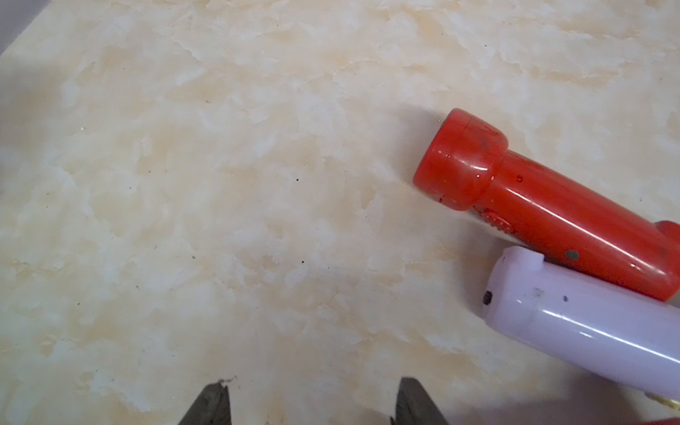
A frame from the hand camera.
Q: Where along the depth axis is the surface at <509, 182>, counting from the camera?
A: 0.190 metres.
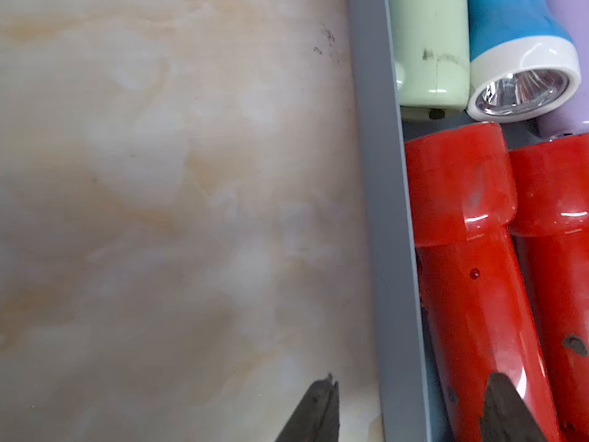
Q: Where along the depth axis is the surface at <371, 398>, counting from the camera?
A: 0.148 metres.
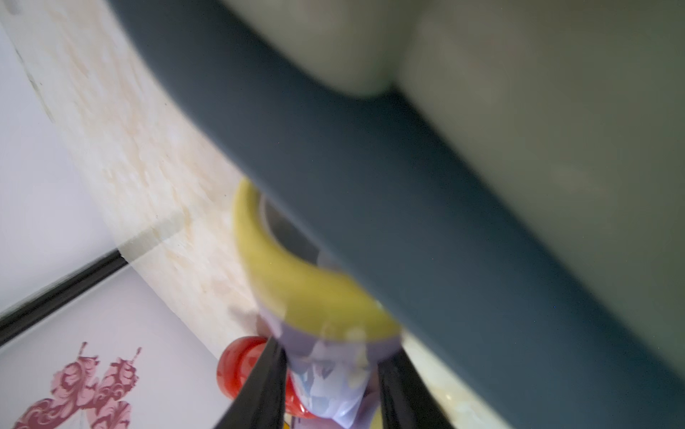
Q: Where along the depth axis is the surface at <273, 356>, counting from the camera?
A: 0.079 metres.
